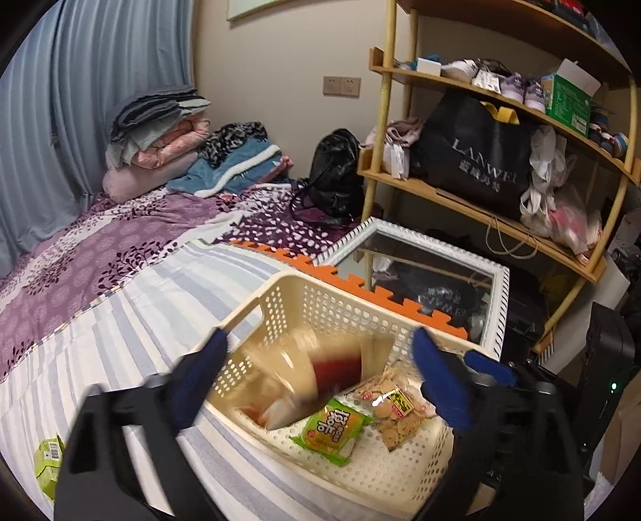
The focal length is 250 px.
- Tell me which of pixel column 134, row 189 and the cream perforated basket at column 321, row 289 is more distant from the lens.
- Pixel column 134, row 189 is further away.
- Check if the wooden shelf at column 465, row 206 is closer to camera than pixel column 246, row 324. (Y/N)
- N.
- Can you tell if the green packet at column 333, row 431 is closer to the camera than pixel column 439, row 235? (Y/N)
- Y.
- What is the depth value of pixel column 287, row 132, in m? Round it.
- Somewhere near 1.08 meters.
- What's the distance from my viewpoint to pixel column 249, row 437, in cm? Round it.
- I'd estimate 15 centimeters.
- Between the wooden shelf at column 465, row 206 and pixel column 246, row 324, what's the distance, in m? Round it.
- About 0.57 meters apart.
